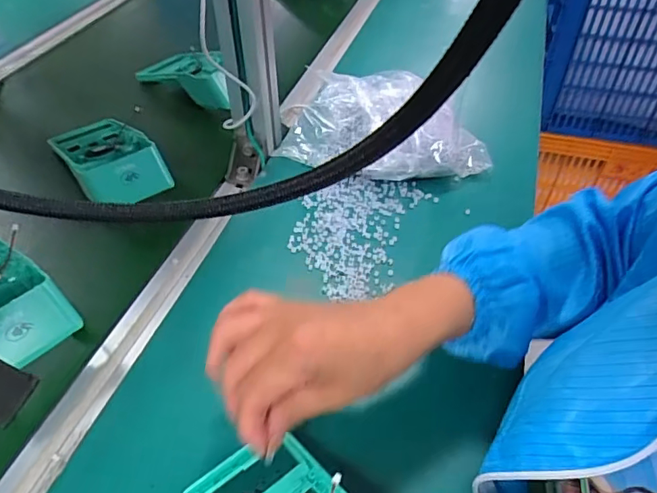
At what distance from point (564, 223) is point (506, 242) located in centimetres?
6.0

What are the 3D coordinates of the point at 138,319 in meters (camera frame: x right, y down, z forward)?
(-0.166, 0.064, 0.443)

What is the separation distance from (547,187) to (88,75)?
110.3cm

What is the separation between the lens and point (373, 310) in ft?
1.08

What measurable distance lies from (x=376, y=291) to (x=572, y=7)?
877 millimetres

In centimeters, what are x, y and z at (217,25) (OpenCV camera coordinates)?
(-10.9, -21.9, 50.4)

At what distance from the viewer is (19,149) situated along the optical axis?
74.9cm

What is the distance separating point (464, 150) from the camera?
0.57 m

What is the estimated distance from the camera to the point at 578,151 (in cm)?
124.7

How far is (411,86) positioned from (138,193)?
0.33 m

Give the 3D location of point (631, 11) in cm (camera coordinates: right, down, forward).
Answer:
(60.6, -47.0, 99.3)

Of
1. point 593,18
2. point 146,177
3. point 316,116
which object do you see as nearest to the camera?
point 146,177

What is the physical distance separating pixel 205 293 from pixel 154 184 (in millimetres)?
147

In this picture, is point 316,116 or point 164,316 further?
point 316,116

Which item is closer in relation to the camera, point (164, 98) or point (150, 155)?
point (150, 155)

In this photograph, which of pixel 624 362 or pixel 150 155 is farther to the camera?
pixel 150 155

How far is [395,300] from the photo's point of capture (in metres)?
0.34

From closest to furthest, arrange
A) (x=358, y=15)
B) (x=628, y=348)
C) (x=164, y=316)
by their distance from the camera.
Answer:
(x=628, y=348), (x=164, y=316), (x=358, y=15)

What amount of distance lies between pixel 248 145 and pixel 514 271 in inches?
13.64

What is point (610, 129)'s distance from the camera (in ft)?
3.88

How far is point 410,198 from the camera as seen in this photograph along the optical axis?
0.55 meters

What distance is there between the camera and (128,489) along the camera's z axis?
1.114ft

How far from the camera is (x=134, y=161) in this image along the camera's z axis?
0.52 meters
